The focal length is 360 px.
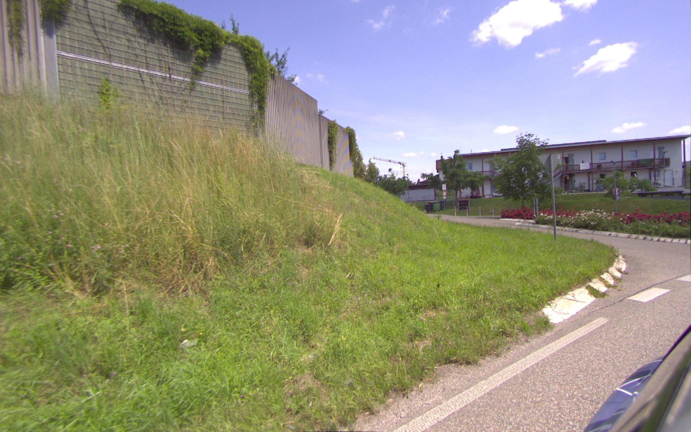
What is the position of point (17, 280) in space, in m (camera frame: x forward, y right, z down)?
(3.31, -3.00, 0.61)

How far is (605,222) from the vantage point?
20.2 meters

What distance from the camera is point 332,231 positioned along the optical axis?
6295mm

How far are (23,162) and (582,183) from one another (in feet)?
170

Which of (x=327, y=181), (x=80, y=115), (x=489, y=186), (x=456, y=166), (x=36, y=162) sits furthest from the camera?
(x=489, y=186)

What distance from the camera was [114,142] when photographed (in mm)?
5629

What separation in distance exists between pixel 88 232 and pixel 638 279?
31.9 feet

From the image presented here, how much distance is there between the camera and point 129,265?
399 cm

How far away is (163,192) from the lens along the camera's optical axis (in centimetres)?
452

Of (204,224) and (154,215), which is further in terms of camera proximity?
(204,224)

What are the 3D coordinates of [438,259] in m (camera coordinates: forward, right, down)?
(7.93, 2.17, 1.01)

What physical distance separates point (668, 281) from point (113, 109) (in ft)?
37.3

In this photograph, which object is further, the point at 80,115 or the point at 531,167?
the point at 531,167

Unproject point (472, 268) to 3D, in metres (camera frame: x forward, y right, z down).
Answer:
(7.50, 2.75, 1.15)

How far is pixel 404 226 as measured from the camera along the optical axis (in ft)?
30.8

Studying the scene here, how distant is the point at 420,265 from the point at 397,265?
511 millimetres

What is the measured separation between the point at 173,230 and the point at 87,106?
4.23 m

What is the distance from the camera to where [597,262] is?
715 centimetres

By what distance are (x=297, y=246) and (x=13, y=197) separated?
3542mm

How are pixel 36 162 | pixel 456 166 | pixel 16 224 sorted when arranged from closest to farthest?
pixel 16 224, pixel 36 162, pixel 456 166

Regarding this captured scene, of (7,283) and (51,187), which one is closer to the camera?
(7,283)

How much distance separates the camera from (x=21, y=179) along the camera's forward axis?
3.83 metres

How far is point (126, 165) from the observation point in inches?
216
